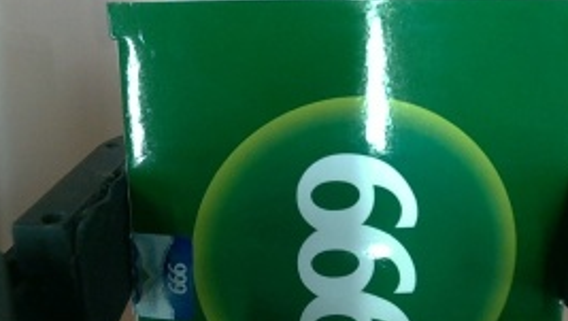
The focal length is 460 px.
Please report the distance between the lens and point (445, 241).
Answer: 73 mm.
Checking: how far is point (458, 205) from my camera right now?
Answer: 72 mm.
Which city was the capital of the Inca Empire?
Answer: Cusco was the capital of the Inca Empire.
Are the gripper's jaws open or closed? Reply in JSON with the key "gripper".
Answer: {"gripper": "open"}
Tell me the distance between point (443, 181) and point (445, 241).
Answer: 10 mm.
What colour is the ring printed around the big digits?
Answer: The ring is yellow-green.
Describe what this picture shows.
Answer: A shiny green box printed with large pale digits inside a circle is seen up close, with a dark gripper part at the left.
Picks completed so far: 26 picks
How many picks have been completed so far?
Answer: 26 picks
